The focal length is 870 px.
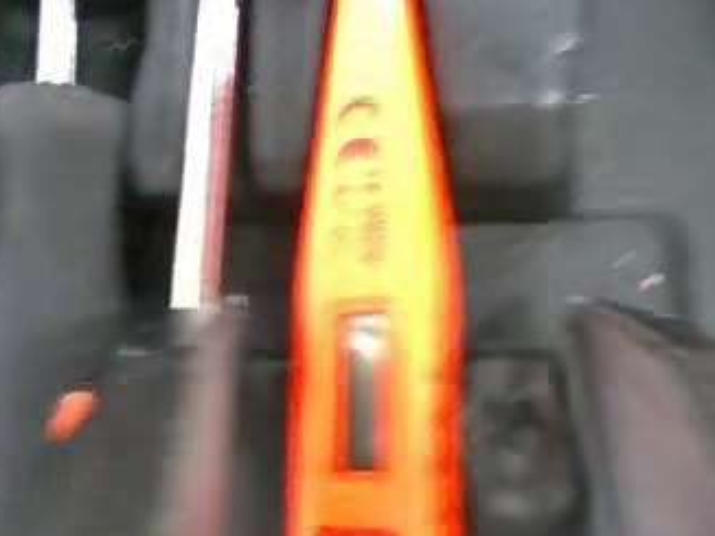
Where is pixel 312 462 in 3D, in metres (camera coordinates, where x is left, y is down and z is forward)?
(0.005, 0.022, 0.098)

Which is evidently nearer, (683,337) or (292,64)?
(683,337)

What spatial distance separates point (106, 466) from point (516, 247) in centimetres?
6.7

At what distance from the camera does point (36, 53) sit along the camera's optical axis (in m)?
0.12

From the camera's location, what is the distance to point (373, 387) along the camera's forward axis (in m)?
0.10

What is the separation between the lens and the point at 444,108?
4.12 inches

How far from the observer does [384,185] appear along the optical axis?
102 millimetres

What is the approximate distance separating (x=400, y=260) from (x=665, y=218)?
0.135 ft

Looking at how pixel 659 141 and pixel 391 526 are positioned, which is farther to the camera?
pixel 659 141

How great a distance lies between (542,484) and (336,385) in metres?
0.03

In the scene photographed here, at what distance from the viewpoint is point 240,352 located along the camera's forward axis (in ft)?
0.33

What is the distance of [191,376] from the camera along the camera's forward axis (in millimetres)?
80

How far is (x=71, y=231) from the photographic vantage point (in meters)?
0.10

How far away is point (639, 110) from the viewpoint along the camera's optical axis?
12.1cm

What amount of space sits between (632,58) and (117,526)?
95 millimetres

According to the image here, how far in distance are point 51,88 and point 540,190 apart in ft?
0.20

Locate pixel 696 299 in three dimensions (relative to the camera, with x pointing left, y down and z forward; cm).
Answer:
(-4.5, 0.4, 11.6)

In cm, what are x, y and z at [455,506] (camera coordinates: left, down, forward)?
(-1.1, 2.8, 10.1)

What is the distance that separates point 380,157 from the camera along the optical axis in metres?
0.10

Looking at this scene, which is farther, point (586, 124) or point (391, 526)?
point (586, 124)
